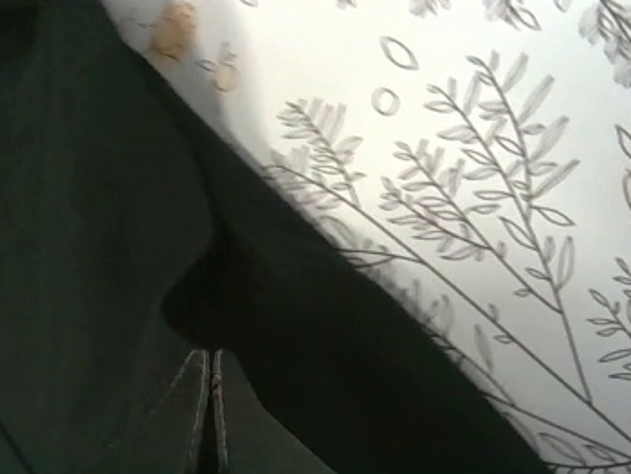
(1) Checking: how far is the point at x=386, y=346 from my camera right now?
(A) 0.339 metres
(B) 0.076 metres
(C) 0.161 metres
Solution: C
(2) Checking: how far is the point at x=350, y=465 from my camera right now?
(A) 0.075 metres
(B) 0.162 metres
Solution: B
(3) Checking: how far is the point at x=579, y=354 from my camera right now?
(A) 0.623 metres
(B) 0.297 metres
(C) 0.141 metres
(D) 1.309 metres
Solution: C
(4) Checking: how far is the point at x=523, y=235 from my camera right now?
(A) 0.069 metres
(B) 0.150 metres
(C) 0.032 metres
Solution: B
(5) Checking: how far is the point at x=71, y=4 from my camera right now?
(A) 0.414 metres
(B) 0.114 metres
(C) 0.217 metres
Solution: C
